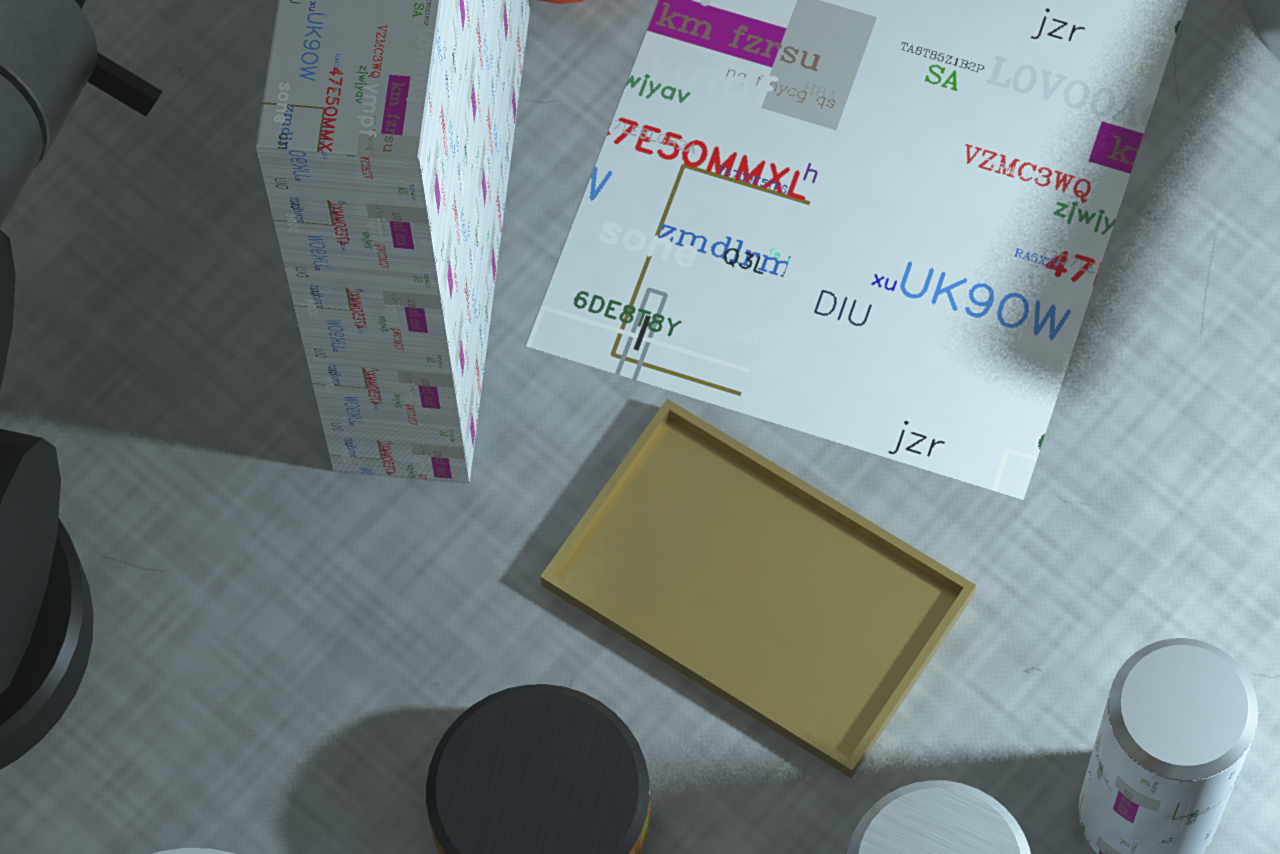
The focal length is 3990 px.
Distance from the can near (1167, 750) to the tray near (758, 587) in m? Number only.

0.22

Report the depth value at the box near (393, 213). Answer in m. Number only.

1.36

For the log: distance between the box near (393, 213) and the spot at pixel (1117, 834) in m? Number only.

0.37

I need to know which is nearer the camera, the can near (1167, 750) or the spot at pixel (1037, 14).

can near (1167, 750)

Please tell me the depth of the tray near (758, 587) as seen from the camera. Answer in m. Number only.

1.57

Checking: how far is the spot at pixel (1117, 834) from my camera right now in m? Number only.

1.49

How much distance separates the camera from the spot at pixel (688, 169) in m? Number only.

1.65

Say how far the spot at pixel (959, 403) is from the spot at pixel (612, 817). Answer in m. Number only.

0.23

